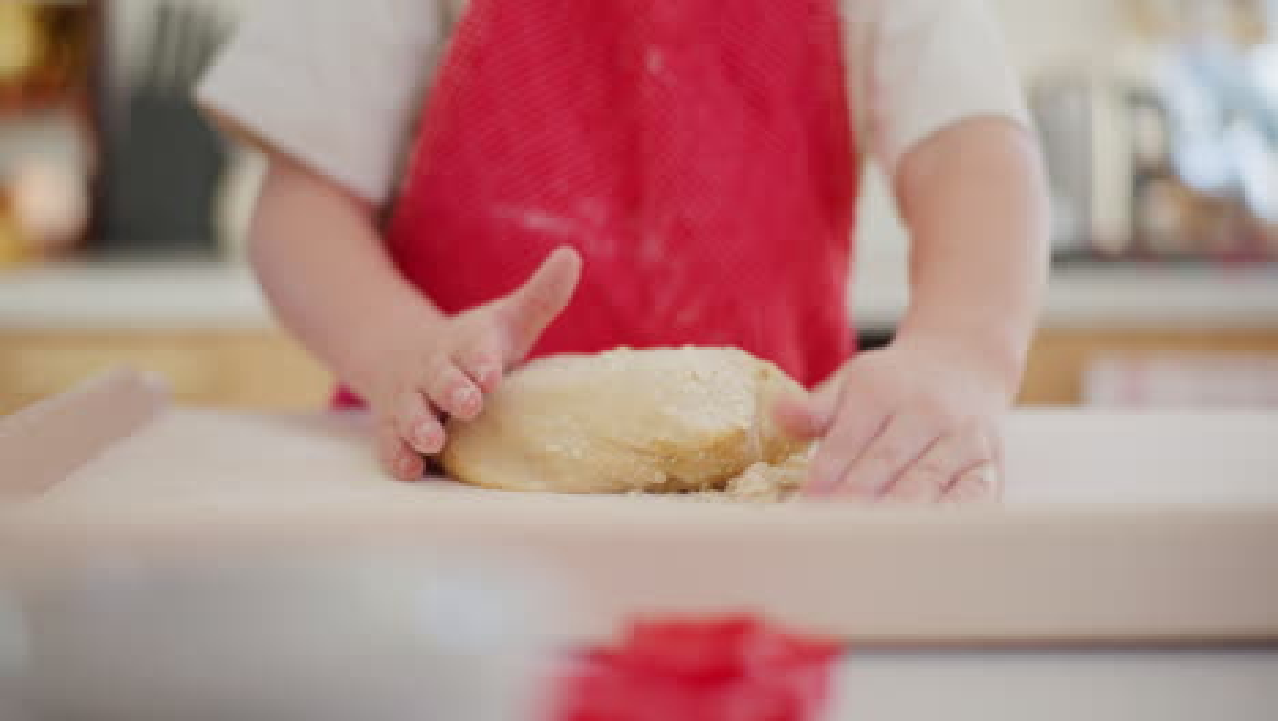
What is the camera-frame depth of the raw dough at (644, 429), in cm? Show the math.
Edges: (439, 454), (807, 445)
Real size parallel to the image plane ≈ 13.6 cm
Size in pixels = sqrt((807 - 439)^2 + (454 - 445)^2) = 368 px
Focal length ≈ 1420 px
Depth = focal length * real size / size in pixels = 1420 * 13.6 / 368 = 52.5 cm
